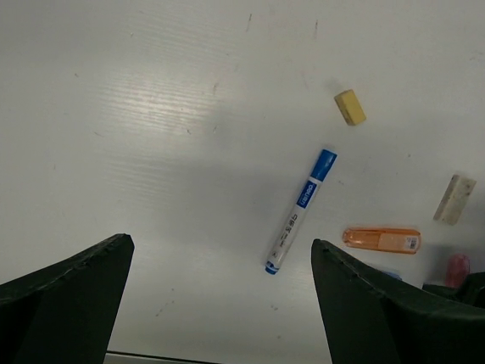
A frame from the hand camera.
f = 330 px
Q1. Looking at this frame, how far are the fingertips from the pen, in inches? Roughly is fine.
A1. 8 in

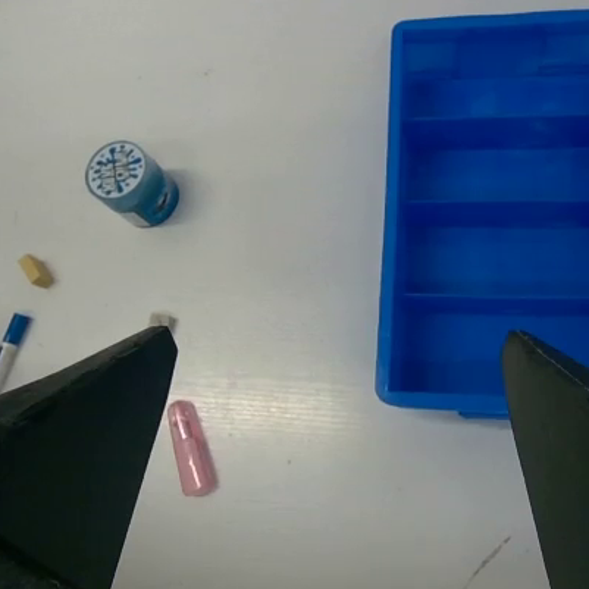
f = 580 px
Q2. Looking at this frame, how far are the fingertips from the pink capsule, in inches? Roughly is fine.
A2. 17 in

